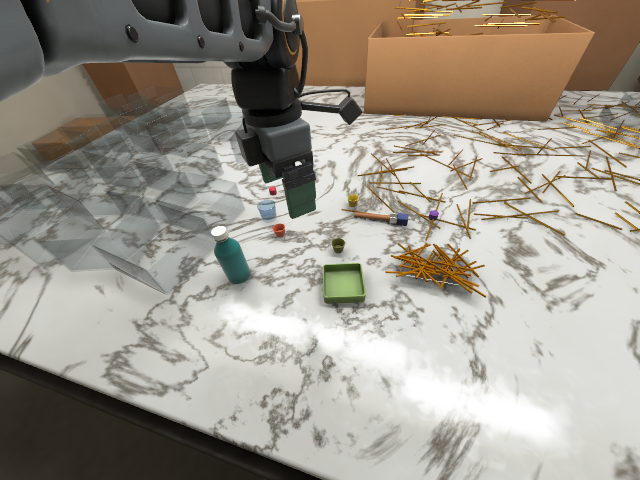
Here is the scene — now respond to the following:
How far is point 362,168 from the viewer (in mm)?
945

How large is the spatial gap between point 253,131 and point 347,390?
43.2 centimetres

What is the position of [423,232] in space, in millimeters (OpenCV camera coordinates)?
(277, -20, 702)

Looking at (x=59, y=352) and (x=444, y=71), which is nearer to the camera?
(x=59, y=352)

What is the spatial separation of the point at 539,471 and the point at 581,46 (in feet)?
4.300

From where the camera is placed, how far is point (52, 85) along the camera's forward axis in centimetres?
186.2

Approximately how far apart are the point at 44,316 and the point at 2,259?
1.052 ft

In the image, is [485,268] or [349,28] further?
[349,28]

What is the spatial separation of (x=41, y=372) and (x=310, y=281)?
1.968ft

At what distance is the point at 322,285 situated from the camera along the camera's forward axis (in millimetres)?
604

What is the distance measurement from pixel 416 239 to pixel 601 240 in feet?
1.451

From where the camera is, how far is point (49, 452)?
3.415ft

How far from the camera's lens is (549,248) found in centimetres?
63.7

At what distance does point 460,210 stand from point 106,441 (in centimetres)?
157.9

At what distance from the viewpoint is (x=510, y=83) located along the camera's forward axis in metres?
1.054

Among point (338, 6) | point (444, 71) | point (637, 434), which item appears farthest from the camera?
point (338, 6)

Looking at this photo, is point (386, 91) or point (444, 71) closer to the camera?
point (444, 71)

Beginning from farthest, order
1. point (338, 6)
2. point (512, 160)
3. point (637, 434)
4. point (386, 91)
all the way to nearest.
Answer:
point (338, 6), point (386, 91), point (512, 160), point (637, 434)

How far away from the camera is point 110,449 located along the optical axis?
1.035 metres

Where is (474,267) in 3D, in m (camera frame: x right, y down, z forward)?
(0.339, 0.060, 0.574)

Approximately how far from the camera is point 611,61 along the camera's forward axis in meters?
1.344

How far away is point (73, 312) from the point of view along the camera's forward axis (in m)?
0.595

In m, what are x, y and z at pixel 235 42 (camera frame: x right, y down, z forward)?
(-0.057, -0.133, 0.176)
